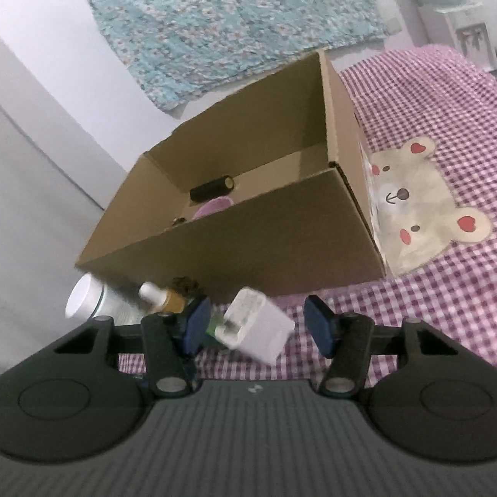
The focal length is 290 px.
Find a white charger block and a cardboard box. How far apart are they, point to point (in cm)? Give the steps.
White charger block: at (258, 325), depth ≈ 18.6 cm
Cardboard box: at (237, 244), depth ≈ 18.5 cm
Difference in the image plane ≈ 5.6 cm
Depth difference = 18.6 − 18.5 = 0.1 cm
Straight-line distance = √(difference in the image plane² + depth difference²) = √(5.6² + 0.1²) = 5.6 cm
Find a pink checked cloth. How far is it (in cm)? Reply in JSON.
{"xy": [462, 306], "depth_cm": 14.8}
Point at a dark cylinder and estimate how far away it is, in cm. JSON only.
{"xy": [212, 189], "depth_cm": 40.2}
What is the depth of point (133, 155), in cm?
112.4
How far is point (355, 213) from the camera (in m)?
0.15
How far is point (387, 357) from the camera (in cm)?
15.7
